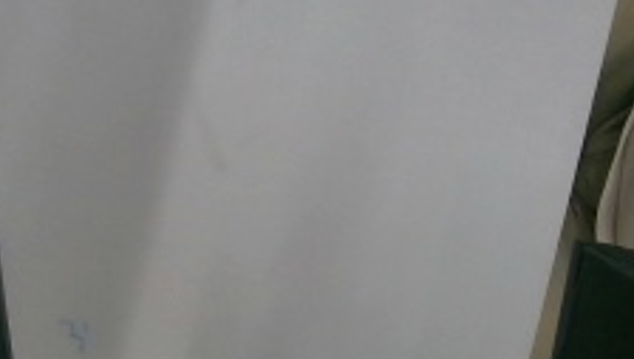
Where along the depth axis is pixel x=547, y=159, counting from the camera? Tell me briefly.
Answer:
The distance from the camera to pixel x=547, y=159 is 214 mm.
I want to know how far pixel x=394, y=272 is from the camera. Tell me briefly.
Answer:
From the lens, pixel x=394, y=272 is about 205 mm away.
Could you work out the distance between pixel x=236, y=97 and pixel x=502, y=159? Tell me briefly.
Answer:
A straight line from pixel x=236, y=97 to pixel x=502, y=159 would be 89 mm long.
